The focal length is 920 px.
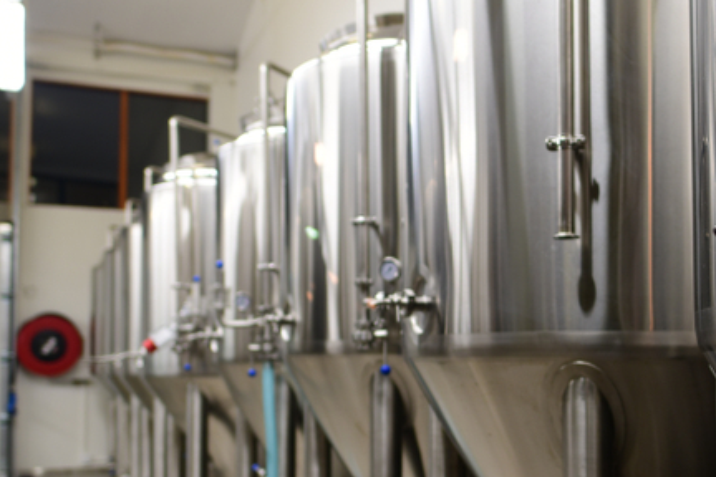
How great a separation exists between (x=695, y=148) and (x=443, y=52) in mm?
730

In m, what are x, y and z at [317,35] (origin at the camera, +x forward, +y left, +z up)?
(5.66, 0.21, 1.19)

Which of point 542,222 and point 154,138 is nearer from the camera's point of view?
point 542,222

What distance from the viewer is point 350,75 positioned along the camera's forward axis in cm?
272

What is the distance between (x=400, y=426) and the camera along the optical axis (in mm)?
2289

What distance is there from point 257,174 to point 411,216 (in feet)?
6.46

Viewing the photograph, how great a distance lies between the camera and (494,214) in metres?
1.61

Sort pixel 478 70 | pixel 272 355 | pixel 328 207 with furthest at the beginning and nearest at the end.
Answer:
pixel 272 355 → pixel 328 207 → pixel 478 70

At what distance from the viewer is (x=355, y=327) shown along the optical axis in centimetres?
245

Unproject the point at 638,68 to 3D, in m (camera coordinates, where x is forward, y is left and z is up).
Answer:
(1.44, -0.45, 0.27)

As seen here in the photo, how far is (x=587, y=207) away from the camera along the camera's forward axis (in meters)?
1.43

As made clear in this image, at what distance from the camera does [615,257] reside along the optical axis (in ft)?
4.60

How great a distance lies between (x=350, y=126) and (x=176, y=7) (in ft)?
21.7

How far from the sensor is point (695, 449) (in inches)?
54.8

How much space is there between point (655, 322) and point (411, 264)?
642 mm

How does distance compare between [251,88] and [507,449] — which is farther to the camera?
[251,88]

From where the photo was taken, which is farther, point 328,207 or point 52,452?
point 52,452

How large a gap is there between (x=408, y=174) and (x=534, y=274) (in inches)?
21.7

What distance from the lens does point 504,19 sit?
1632 millimetres

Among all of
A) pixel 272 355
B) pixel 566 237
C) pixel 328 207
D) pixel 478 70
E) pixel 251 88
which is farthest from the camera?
pixel 251 88

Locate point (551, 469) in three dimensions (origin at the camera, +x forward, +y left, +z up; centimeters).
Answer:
(156, -34, -41)

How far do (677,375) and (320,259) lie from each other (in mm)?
1510

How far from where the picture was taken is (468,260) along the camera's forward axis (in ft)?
5.45
